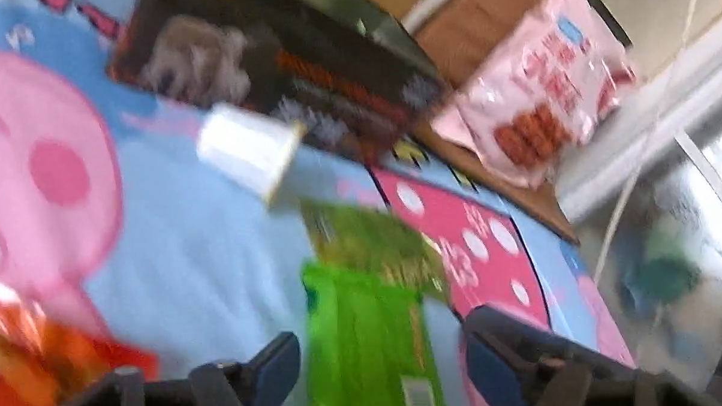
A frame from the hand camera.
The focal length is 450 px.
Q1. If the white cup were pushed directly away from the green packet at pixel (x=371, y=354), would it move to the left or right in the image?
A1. left

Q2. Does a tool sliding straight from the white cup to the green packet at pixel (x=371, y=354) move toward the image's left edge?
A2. no

